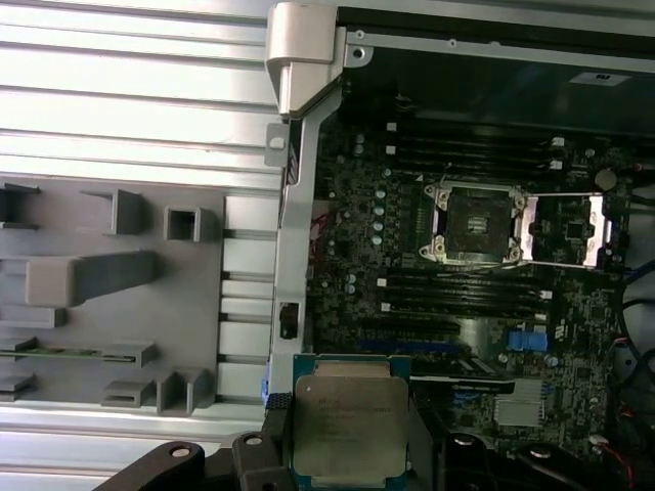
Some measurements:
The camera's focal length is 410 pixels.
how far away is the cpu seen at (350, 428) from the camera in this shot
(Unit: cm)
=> 15.0 centimetres
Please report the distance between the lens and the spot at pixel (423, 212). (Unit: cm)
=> 36.7 centimetres
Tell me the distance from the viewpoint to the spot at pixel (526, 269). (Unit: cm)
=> 37.2 centimetres
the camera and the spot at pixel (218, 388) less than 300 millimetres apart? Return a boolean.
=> False
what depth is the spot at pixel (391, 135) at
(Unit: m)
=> 0.358 metres
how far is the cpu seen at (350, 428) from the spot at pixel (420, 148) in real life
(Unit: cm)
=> 27.4 centimetres
